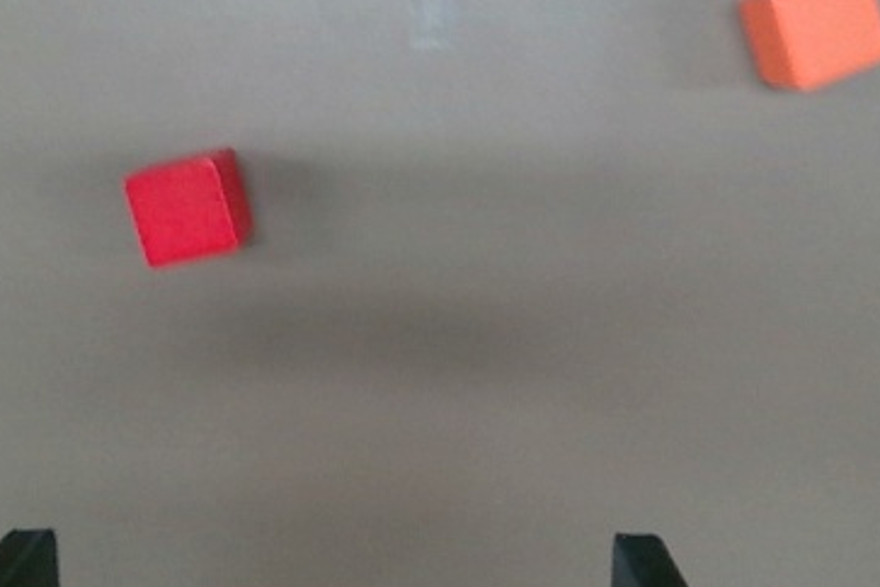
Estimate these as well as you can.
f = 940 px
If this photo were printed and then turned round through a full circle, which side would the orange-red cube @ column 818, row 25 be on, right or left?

right

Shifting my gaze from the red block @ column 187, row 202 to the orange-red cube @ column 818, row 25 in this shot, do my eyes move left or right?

right

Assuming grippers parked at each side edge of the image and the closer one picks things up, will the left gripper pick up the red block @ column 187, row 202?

yes

